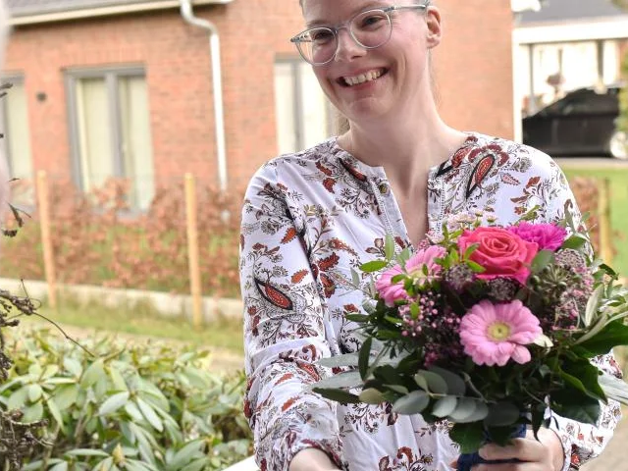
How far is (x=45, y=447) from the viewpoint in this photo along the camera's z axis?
166 inches

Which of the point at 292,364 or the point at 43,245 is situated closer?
the point at 292,364

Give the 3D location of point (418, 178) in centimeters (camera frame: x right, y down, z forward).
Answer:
(21, -11, 230)

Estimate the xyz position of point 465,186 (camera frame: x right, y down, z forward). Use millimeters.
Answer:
(293, -94, 2247)

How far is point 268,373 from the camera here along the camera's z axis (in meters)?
2.06

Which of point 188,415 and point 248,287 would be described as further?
point 188,415

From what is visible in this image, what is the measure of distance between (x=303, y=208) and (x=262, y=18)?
29.5 ft

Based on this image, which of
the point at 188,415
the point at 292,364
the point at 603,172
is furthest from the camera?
the point at 603,172

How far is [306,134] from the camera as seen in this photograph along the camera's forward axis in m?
11.6

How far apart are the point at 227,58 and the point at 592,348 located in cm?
962

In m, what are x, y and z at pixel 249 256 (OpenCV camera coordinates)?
(-0.12, 0.04, 2.18)

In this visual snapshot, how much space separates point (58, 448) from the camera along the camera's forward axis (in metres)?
4.37

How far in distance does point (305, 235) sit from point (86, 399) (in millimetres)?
2505

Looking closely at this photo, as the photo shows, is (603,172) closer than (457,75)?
No

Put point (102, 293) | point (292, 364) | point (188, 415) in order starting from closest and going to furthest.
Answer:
point (292, 364) → point (188, 415) → point (102, 293)

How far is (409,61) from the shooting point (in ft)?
7.40

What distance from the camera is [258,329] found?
213 centimetres

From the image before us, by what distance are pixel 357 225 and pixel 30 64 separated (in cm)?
1105

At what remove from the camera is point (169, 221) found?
973cm

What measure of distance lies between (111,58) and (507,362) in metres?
10.8

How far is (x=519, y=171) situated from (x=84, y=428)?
266cm

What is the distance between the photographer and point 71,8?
11825mm

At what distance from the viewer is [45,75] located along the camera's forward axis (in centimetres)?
1255
